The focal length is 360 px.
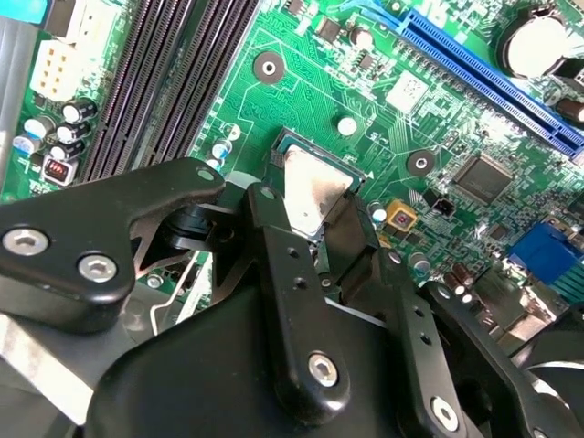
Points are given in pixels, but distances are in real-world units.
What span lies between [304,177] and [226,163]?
35mm

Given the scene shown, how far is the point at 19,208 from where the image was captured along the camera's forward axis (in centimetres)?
6.7

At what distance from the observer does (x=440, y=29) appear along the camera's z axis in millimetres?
123

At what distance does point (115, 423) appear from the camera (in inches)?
1.90

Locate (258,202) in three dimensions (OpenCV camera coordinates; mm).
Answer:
(-10, -5, 106)

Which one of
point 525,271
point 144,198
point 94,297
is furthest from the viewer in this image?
point 525,271

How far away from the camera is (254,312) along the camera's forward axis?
7.7 centimetres

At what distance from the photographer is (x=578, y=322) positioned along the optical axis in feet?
0.41

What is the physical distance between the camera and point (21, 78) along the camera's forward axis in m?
0.15

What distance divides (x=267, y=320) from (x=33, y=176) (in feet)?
0.47

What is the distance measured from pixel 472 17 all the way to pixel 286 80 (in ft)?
0.23

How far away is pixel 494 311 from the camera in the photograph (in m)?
0.17

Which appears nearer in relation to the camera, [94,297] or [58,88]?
[94,297]

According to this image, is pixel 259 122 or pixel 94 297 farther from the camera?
pixel 259 122

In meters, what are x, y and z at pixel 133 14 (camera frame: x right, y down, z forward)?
(-0.057, -0.074, 0.129)

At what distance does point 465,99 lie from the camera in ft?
0.47

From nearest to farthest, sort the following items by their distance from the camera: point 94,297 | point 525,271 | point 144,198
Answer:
point 94,297 → point 144,198 → point 525,271

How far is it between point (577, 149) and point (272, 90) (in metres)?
0.12

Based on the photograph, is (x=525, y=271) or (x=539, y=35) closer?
(x=539, y=35)

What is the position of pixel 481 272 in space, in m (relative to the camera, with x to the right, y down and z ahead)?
(0.096, 0.027, 0.183)

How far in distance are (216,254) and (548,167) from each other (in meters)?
0.15

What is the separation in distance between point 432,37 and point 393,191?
63 mm

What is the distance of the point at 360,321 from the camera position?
90mm
